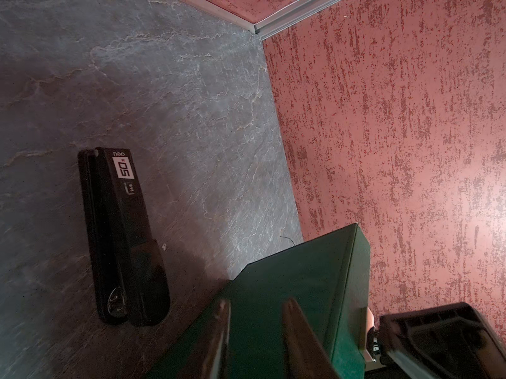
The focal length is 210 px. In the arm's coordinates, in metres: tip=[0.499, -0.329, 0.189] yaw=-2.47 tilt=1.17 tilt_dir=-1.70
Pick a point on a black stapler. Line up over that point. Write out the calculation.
Black stapler: at (130, 279)
Going straight down, the gripper lands at: (80, 277)
Gap right in the image ≈ 0.015 m
Gap up in the image ≈ 0.000 m
Image right, in the arm's axes = (cos(yaw), sin(yaw)) = (cos(-2.47), sin(-2.47)) = (-0.783, -0.622)
Image up, in the arm's axes = (-sin(yaw), cos(yaw)) = (0.622, -0.783)
Move = gap right × image right + gap up × image up = 0.015 × (-0.783, -0.622) + 0.000 × (0.622, -0.783) = (-0.012, -0.009) m
Target = tip + move = (0.499, -0.329) + (-0.012, -0.009) = (0.487, -0.338) m
Length of the move = √((-0.012)² + (-0.009)²) = 0.015 m
Lined up before moving (within 0.02 m)? 0.015 < 0.02, so yes
